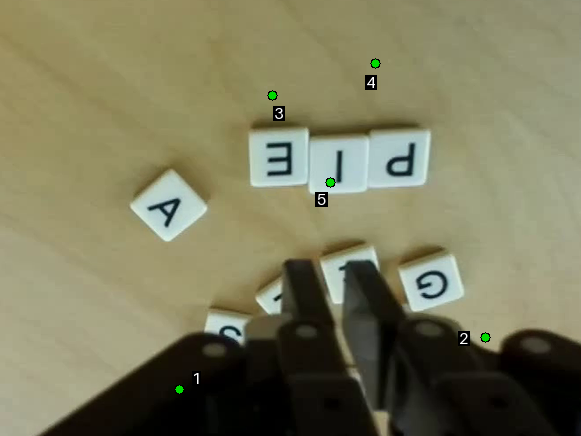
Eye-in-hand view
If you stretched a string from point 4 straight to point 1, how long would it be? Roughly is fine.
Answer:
13 centimeters
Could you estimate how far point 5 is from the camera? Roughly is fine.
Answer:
21 centimeters
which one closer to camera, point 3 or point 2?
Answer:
point 3
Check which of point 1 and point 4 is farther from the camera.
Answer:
point 4
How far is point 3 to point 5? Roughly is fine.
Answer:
3 centimeters
